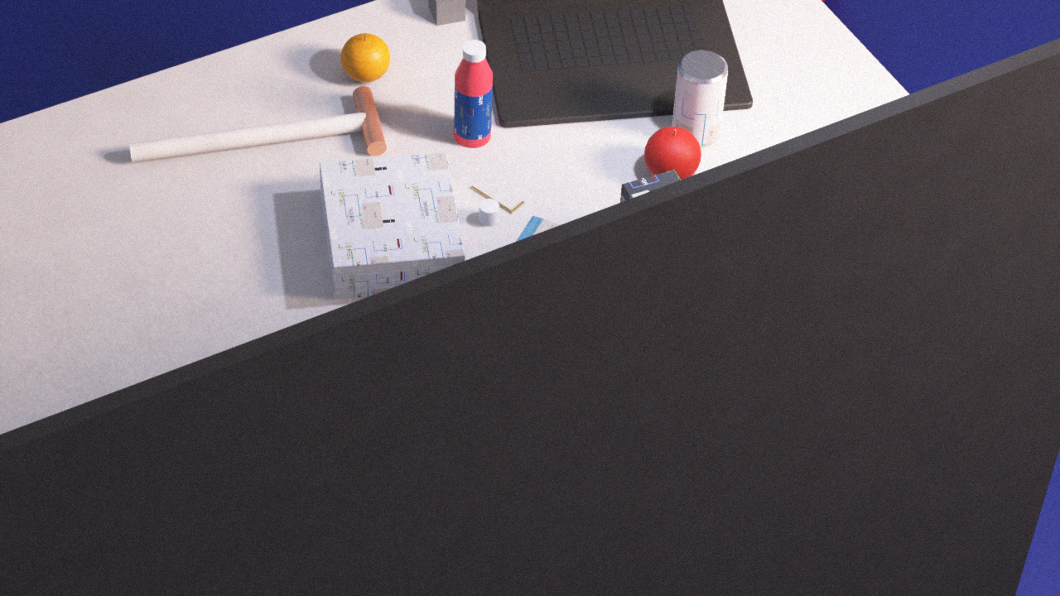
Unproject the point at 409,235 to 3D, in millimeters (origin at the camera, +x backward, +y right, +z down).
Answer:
(-3115, -152, -79)

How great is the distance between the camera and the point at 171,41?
15.244 feet

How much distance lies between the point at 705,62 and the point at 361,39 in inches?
18.68

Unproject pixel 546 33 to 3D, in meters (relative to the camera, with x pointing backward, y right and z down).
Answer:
(-3.455, 0.023, -0.371)

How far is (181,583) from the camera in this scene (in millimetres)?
2596

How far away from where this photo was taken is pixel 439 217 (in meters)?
3.138

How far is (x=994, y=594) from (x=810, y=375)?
833mm

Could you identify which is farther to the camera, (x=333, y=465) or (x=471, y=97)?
(x=471, y=97)

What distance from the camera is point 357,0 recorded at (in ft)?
15.563

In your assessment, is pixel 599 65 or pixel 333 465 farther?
pixel 599 65

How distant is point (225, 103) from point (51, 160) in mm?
250

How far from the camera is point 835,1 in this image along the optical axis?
478.7 cm

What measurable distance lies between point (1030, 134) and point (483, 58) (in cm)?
75.5

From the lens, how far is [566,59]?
342.0 cm

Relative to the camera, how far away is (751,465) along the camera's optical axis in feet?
9.896

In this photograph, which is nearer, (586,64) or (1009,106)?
(1009,106)

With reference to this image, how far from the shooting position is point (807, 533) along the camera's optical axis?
10.513 ft
